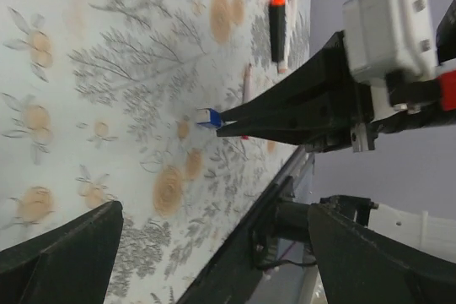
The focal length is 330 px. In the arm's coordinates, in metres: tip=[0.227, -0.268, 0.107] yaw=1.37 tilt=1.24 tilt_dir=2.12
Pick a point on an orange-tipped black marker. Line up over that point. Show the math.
Orange-tipped black marker: pixel (277, 7)
Spot straight below the gripper: (74, 189)
Gap right in the picture ~ 0.307 m
Gap up in the picture ~ 0.174 m
Picture right, in the arm's axes = (cos(yaw), sin(yaw)) = (cos(1.37), sin(1.37)) = (0.199, 0.980)
Picture up, in the arm's axes = (-sin(yaw), cos(yaw)) = (-0.980, 0.199)
Move = gap right * picture right + gap up * picture up = 0.307 * (0.199, 0.980) + 0.174 * (-0.980, 0.199) = (-0.109, 0.335) m
Target = tip + move = (0.227, -0.268) + (-0.109, 0.335) = (0.118, 0.067) m
Distance to move = sqrt((-0.109)**2 + 0.335**2) = 0.352 m
Lined up already (within 0.02 m)? 0.352 >= 0.02, so no
